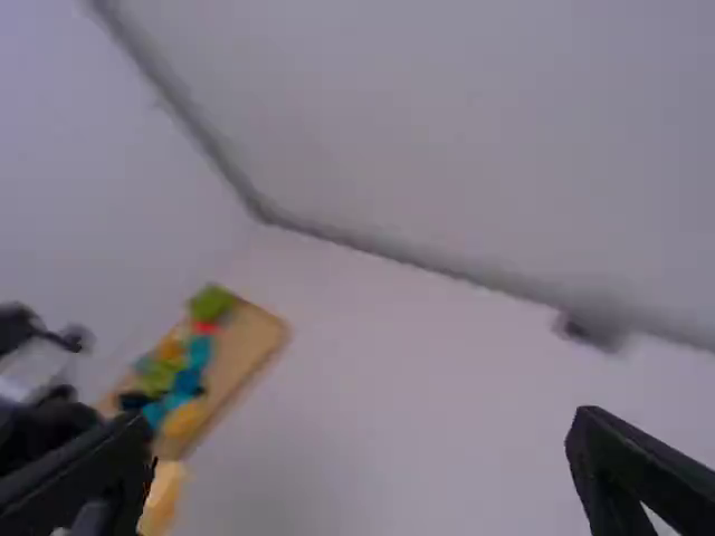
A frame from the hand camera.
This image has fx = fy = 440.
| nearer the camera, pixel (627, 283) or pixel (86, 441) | Pixel (86, 441) |
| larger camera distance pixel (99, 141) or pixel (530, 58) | Pixel (99, 141) |
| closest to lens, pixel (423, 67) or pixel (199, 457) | Pixel (423, 67) |
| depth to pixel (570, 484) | 33.8 centimetres |
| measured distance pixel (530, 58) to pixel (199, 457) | 55.5 centimetres |
